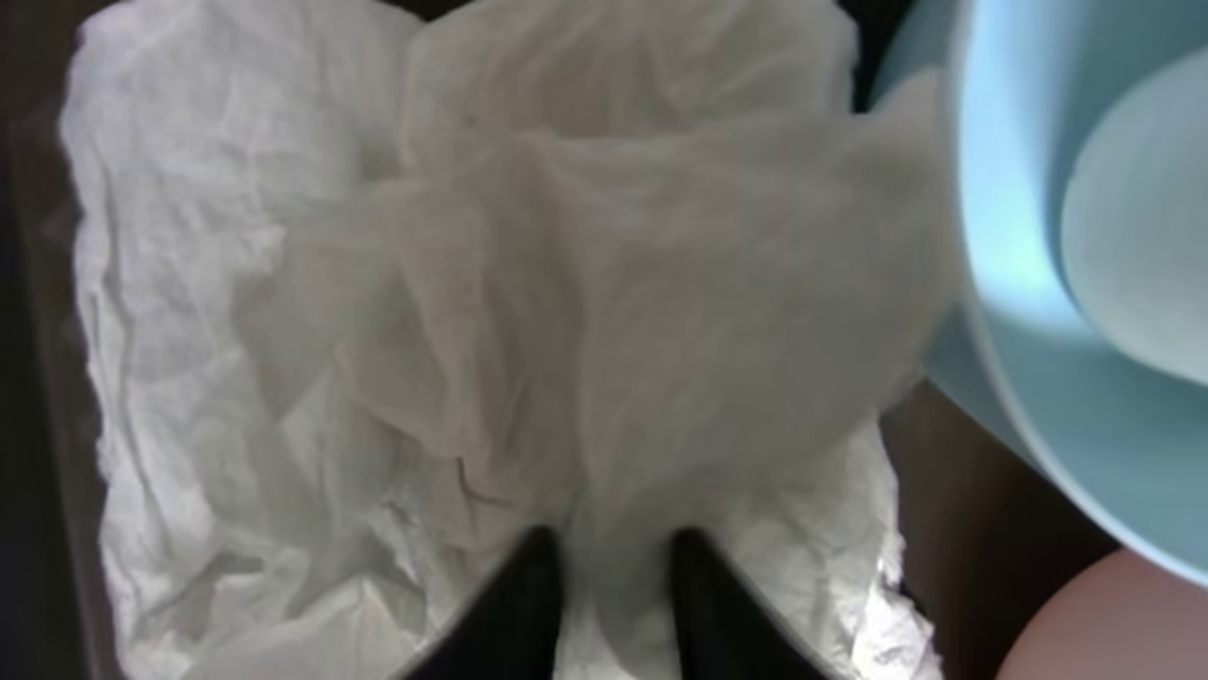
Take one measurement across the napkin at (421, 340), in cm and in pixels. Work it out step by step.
Physical span ≈ 13.4 cm
Endpoints: (85, 340), (927, 340)
Span in pixels = 927 - 85 = 842 px
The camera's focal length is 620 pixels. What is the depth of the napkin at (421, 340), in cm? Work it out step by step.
Depth = focal length · physical span / span in pixels = 620 · 13.4 / 842 = 9.9 cm
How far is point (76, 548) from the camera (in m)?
0.11
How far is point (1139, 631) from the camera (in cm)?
10.9
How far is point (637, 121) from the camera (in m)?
0.10
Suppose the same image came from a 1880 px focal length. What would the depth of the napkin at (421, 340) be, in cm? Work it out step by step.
Depth = focal length · physical span / span in pixels = 1880 · 13.4 / 842 = 29.9 cm
